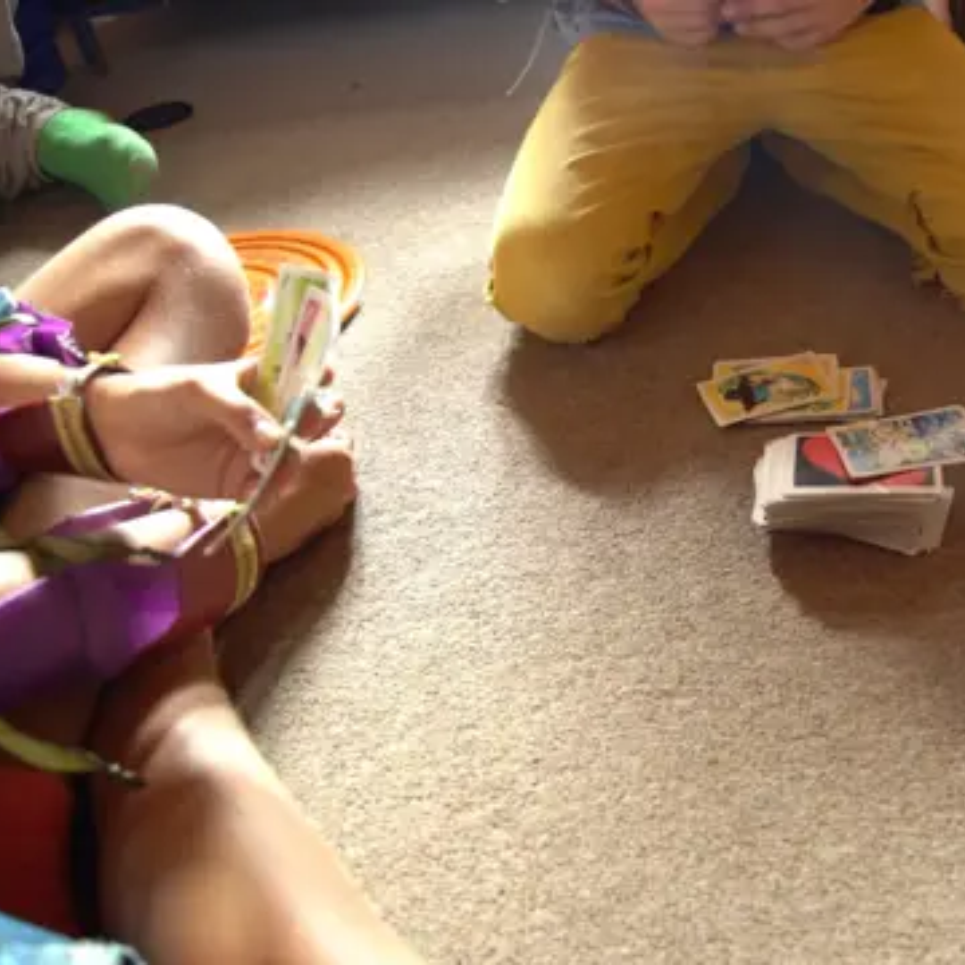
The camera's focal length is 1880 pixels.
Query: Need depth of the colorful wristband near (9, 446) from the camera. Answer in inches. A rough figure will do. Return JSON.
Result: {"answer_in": 37}
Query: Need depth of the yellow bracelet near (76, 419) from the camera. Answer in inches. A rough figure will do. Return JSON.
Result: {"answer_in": 36}
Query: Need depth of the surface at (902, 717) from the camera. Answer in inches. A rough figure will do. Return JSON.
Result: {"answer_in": 37}
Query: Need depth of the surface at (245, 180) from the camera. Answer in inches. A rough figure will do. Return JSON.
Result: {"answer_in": 55}
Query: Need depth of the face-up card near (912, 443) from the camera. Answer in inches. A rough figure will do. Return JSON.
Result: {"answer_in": 42}
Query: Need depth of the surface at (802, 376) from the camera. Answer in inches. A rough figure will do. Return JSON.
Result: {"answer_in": 44}
